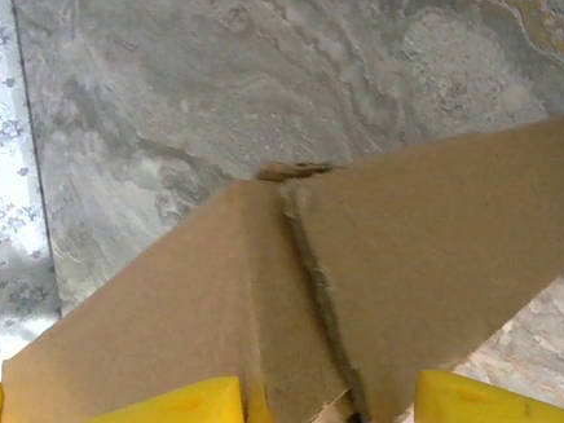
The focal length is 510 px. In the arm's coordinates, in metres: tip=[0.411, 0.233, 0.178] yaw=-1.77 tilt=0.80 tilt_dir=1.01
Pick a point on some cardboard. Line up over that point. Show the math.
Cardboard: pixel (324, 282)
Where the gripper would land: (329, 397)
Error right in the picture ~ -0.005 m
Error up in the picture ~ 0.020 m
Picture right, in the arm's axes = (cos(yaw), sin(yaw)) = (cos(-1.77), sin(-1.77)) = (-0.198, -0.980)
Picture up, in the arm's axes = (-sin(yaw), cos(yaw)) = (0.980, -0.198)
Move = error right * picture right + error up * picture up = -0.005 * (-0.198, -0.980) + 0.020 * (0.980, -0.198) = (0.021, 0.001) m
Goal = tip + move = (0.411, 0.233) + (0.021, 0.001) = (0.432, 0.234) m
Distance to move = sqrt(0.021**2 + 0.001**2) = 0.021 m
Lined up already (within 0.02 m)? 0.021 >= 0.02, so no
